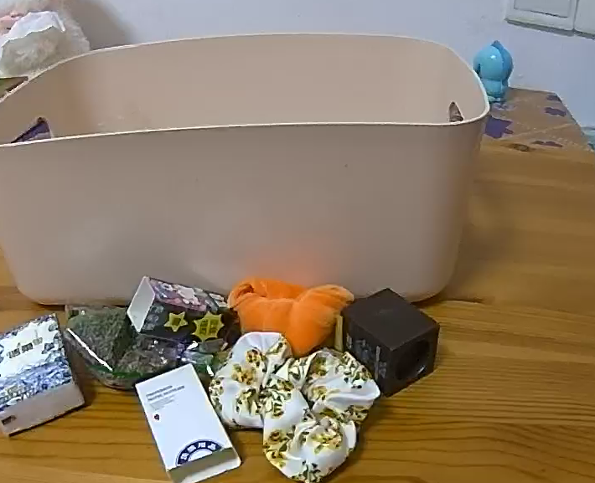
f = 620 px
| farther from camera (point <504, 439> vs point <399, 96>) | Point <399, 96>. |
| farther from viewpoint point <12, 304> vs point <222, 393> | Point <12, 304>. |
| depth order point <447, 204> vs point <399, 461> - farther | Point <447, 204>. |
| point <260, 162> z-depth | 30.5 cm. |
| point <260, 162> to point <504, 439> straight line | 17.8 cm. |
